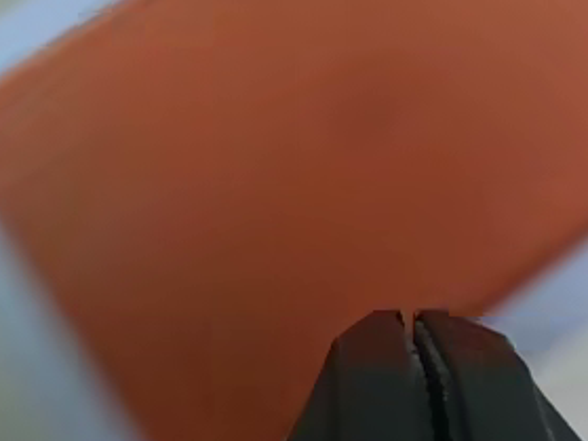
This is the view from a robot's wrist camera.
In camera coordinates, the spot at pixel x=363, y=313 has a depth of 10.0 cm.
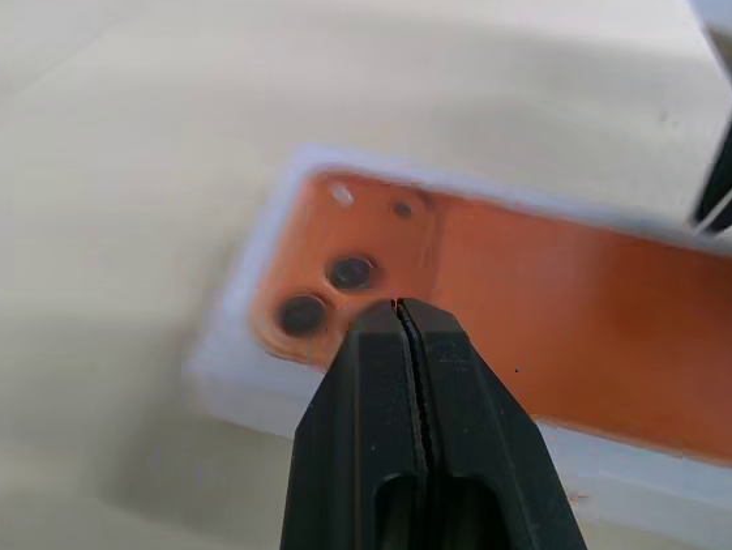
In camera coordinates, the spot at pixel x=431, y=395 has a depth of 6.6 cm.
